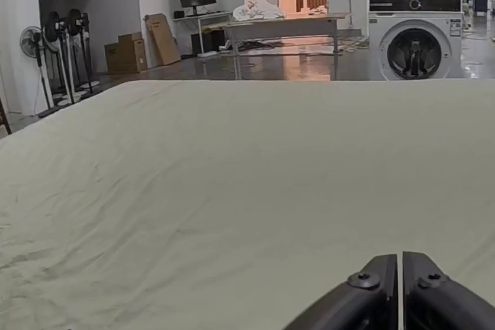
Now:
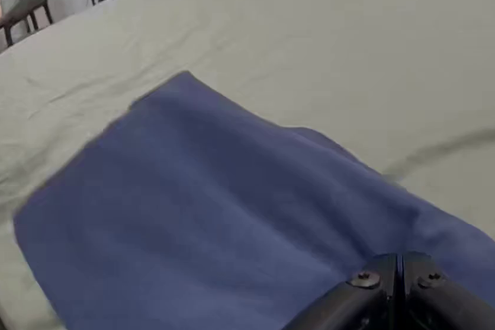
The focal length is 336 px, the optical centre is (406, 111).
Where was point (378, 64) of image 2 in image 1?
[246, 285]
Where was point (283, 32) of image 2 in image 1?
[179, 226]
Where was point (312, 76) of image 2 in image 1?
[193, 297]
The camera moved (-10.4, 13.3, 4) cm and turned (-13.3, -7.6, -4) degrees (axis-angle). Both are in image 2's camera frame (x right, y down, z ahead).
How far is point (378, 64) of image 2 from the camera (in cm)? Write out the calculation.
Match in image 1: (246, 285)
Lens distortion: too large to triangulate
Estimated depth ≈ 29.4 cm
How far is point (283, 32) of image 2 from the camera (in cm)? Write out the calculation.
Match in image 1: (179, 226)
Lens distortion: too large to triangulate
Estimated depth ≈ 37.6 cm
